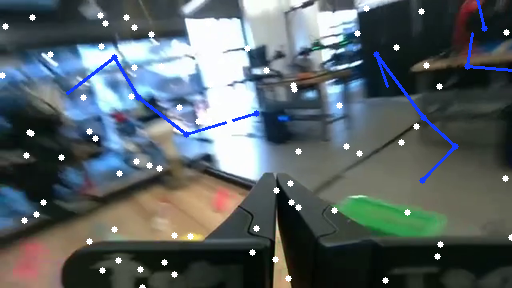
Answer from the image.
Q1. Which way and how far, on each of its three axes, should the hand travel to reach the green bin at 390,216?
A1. 0.164 m right / 0.151 m down / 0.182 m forward

